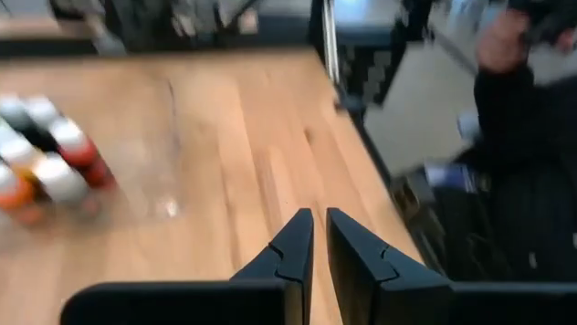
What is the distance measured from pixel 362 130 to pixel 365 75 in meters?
0.27

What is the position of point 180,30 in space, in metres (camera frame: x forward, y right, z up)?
(0.628, -0.230, 0.280)

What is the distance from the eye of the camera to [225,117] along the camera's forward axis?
514mm

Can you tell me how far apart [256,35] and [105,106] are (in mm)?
347

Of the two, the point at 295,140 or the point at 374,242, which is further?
the point at 295,140

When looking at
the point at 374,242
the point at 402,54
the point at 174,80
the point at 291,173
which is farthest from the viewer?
the point at 402,54

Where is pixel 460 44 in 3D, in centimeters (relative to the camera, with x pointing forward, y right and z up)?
(271.6, 159.4, 109.5)

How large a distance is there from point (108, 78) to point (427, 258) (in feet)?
2.01

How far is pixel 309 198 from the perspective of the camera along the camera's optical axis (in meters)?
0.42

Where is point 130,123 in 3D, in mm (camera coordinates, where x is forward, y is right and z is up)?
(481, -258, 63)

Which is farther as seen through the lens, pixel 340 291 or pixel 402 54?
pixel 402 54

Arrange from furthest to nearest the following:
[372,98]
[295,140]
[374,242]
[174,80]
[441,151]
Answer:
[441,151] → [372,98] → [174,80] → [295,140] → [374,242]

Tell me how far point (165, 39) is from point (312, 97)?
1.087 feet

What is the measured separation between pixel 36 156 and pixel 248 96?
1.103 ft

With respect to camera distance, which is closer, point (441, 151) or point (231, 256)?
point (231, 256)

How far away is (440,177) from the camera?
75.6 cm

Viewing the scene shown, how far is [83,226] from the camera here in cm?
34.7

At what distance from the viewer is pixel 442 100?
212.2 cm

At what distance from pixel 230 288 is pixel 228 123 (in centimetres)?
48.6

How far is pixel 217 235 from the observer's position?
0.37 metres

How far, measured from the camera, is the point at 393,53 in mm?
712

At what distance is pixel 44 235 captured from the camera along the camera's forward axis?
0.34m

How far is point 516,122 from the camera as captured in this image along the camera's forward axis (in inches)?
26.40
